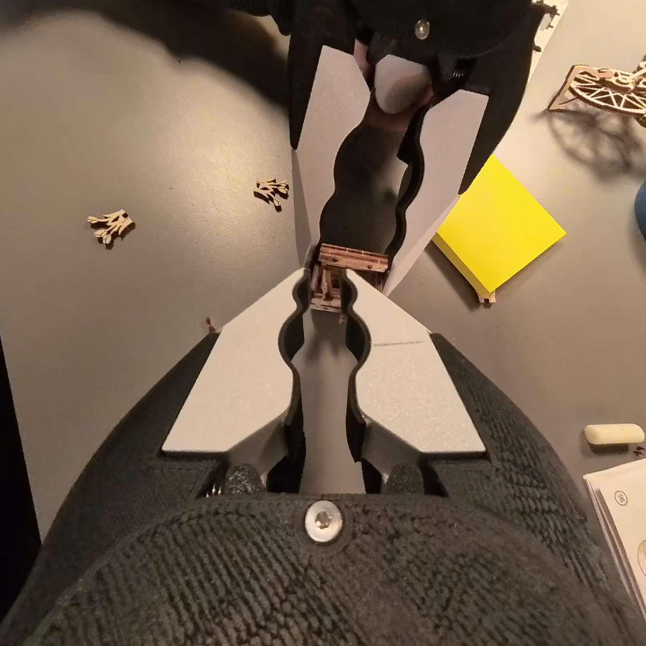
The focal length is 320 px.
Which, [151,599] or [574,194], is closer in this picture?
[151,599]

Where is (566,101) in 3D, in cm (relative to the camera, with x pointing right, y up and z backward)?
(18.8, 17.2, -23.0)

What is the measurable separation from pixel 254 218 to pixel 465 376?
151 millimetres

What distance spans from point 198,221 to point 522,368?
0.672ft

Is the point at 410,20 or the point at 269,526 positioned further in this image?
the point at 410,20

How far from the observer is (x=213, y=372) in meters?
0.084

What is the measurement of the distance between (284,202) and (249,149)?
0.044 m

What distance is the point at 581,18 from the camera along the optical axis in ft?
0.865

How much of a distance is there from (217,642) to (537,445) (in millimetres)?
63

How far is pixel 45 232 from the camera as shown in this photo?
0.170 metres

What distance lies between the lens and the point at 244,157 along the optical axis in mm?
194

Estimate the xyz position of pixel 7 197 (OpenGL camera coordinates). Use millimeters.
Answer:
(-173, 70, -172)

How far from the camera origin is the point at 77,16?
0.204 m

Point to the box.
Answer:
[353,260]

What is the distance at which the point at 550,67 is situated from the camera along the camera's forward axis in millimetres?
244

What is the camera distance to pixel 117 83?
0.642 feet

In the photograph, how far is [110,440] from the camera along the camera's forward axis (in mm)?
69

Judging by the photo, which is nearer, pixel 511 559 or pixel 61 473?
pixel 511 559
